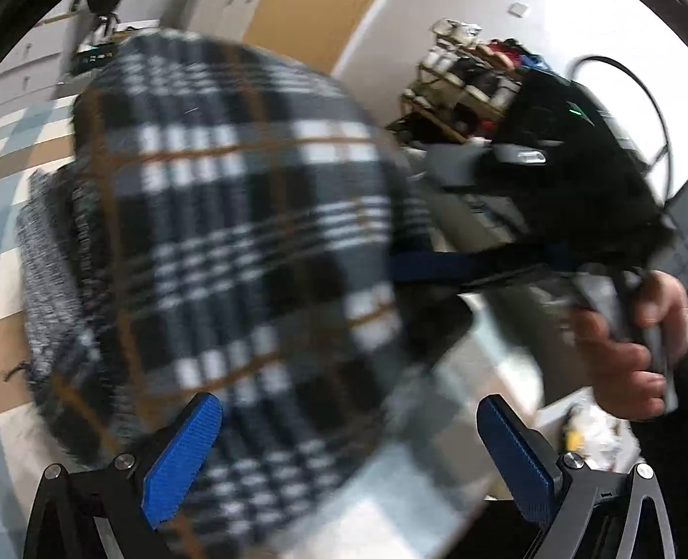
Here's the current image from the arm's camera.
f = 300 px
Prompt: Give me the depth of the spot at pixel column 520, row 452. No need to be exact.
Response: 6 cm

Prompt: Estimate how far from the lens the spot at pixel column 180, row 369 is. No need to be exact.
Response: 10 cm

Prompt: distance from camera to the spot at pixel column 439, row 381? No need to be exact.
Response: 22 cm

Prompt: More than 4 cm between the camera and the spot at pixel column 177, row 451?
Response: yes

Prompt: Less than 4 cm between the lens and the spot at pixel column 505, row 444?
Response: no

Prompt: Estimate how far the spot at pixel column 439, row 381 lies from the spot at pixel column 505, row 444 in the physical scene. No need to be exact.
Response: 15 cm

